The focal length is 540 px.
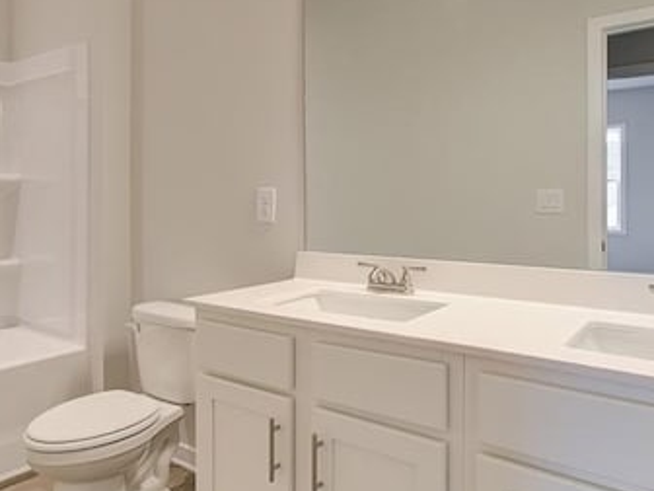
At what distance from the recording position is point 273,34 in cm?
198

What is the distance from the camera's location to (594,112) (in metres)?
1.49

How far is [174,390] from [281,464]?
881 millimetres

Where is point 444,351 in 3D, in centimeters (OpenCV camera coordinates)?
(23, 21, 115)

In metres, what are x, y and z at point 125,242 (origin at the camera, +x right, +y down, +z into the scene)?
(-0.97, -0.02, 2.47)

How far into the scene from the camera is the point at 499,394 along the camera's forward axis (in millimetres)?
1106

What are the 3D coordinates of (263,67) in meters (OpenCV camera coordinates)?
(-0.25, -0.69, 2.02)

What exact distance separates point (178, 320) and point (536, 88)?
4.80 feet

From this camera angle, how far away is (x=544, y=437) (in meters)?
1.07

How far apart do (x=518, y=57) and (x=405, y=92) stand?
35 centimetres

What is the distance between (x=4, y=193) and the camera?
2.76 metres

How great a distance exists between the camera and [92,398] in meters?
1.95

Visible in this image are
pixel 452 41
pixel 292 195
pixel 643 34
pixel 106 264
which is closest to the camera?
pixel 643 34

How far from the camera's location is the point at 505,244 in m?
1.62

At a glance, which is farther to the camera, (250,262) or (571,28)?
(250,262)

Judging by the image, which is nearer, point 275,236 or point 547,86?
point 547,86

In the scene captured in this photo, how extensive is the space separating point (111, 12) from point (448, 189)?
1737 mm

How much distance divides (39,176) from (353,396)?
2.19 m

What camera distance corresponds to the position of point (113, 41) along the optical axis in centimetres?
233

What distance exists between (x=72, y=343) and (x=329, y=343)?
1.73 metres

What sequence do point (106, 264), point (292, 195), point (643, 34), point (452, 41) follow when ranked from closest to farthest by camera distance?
point (643, 34), point (452, 41), point (292, 195), point (106, 264)

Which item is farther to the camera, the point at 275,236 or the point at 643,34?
the point at 275,236

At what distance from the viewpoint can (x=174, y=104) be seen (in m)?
2.29
